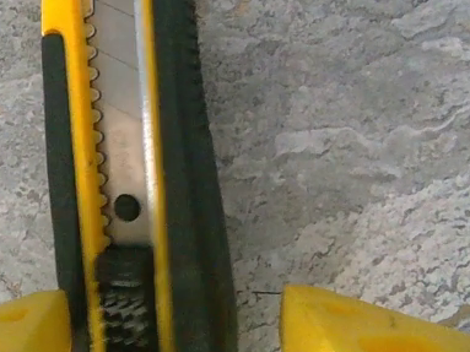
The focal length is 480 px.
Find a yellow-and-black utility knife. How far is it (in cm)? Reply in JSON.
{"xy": [136, 206], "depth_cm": 9.2}
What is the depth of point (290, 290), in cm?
8.7
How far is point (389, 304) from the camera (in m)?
0.104
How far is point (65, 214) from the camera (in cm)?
9.2
